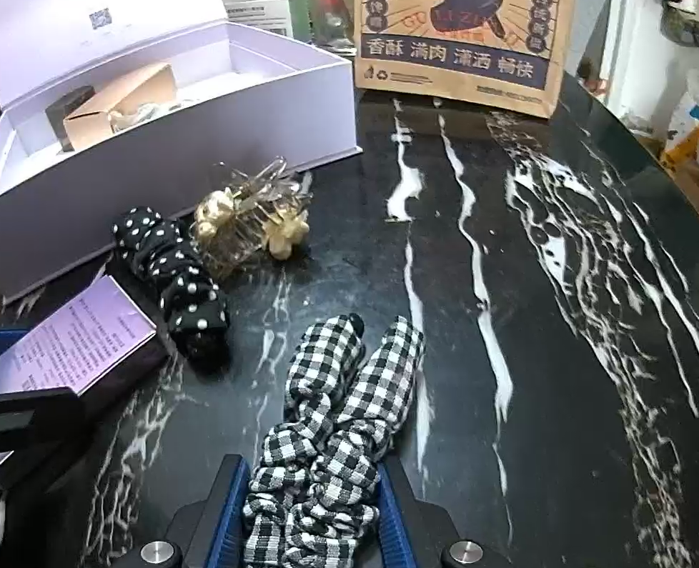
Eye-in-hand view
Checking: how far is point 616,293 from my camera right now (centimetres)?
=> 17.6cm.
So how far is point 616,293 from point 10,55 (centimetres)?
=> 48.1cm.
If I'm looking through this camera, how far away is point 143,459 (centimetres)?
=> 12.8cm.
